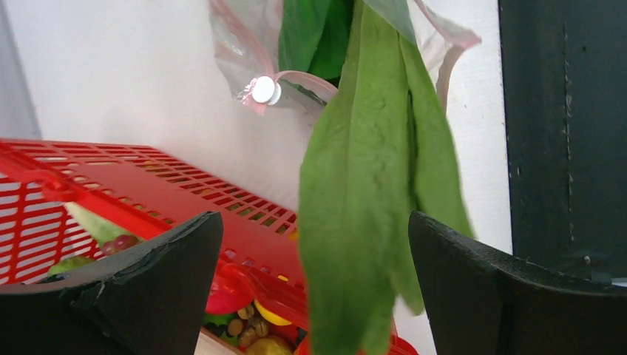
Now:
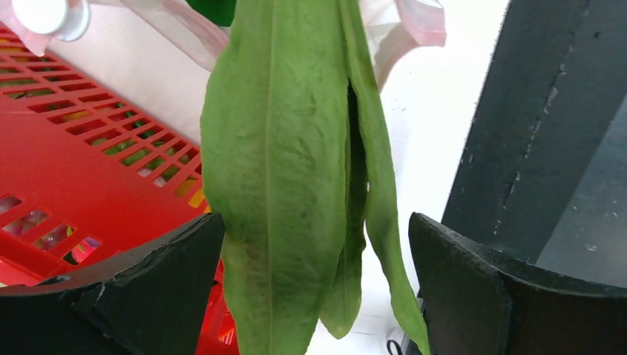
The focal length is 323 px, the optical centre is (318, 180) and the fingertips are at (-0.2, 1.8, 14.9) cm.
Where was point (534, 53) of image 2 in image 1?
[537, 74]
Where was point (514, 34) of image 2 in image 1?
[515, 65]
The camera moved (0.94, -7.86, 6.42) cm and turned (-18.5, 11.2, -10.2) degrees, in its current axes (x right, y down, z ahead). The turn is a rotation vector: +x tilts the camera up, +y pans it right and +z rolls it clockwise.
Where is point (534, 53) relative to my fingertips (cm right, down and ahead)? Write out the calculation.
Same point in image 1: (537, 74)
Lens distortion: small
With the camera's turn undone = (537, 74) rotated by (18.5, -11.2, 10.2) degrees = (503, 2)
Disparity in y = 2 - 53 = -51 px
Pixels from centre = 2 - 180 = -178 px
Depth = (focal length × move down - pixels from centre × move ahead) / disparity = (323 × (-7.86) - (-178) × 6.42) / (-51) = (-2538.78 - (-1142.76)) / (-51) = -1396.02 / (-51) = 27.4 cm
Right of the camera ≈ 18.6 cm
Down from the camera ≈ -11.0 cm
Offset = (right, down, depth) - fingertips = (18.6, -11.0, 27.4) - (-0.2, 1.8, 14.9) = (18.8, -12.8, 12.5) cm
Between the fingers? no
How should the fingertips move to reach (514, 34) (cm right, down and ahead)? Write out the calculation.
Same point in image 1: (515, 65)
Lens distortion: small
With the camera's turn undone = (515, 65) rotated by (18.5, -11.2, 10.2) degrees = (487, -14)
Disparity in y = -14 - 34 = -48 px
Pixels from centre = -14 - 180 = -194 px
Depth = (focal length × move down - pixels from centre × move ahead) / disparity = (323 × (-7.86) - (-194) × 6.42) / (-48) = (-2538.78 - (-1245.48)) / (-48) = -1293.3 / (-48) = 26.9 cm
Right of the camera ≈ 16.7 cm
Down from the camera ≈ -12.4 cm
Offset = (right, down, depth) - fingertips = (16.7, -12.4, 26.9) - (-0.2, 1.8, 14.9) = (16.9, -14.2, 12.0) cm
Between the fingers? no
